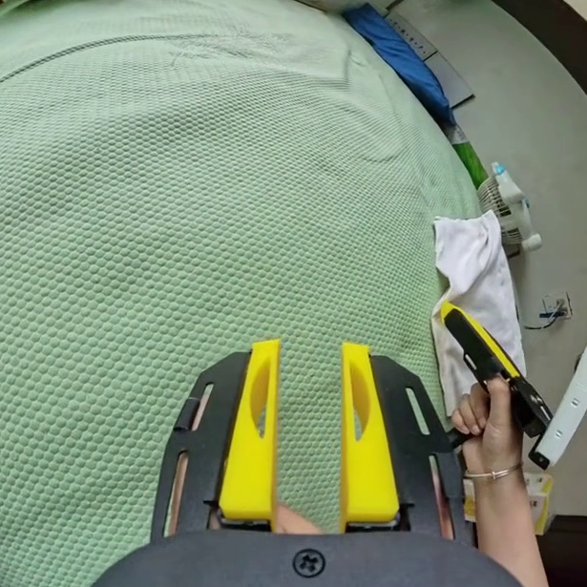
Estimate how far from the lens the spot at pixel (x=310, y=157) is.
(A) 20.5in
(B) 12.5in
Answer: B
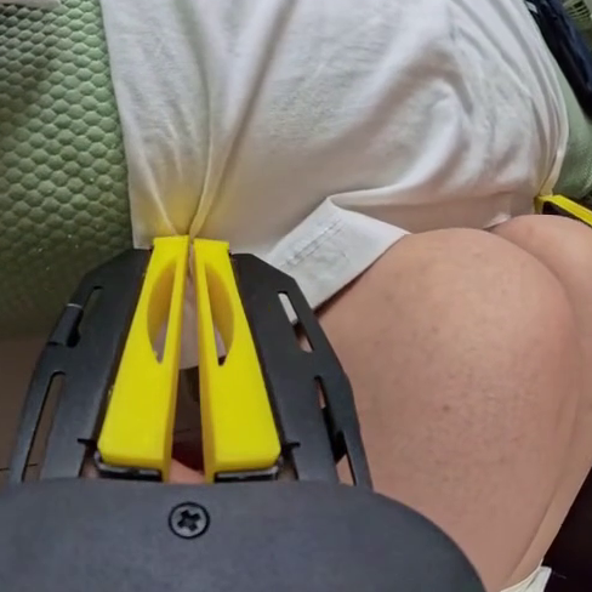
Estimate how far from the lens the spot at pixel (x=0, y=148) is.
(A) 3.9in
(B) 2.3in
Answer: A
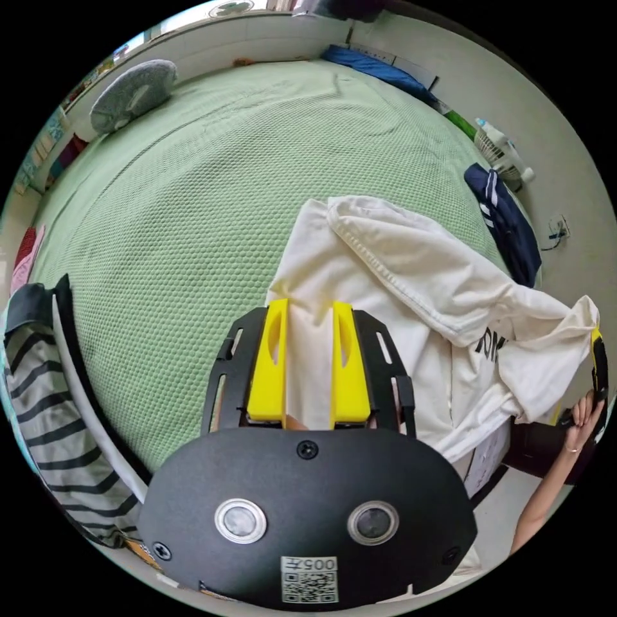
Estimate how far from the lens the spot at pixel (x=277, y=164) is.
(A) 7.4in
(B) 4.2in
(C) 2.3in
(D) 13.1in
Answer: A
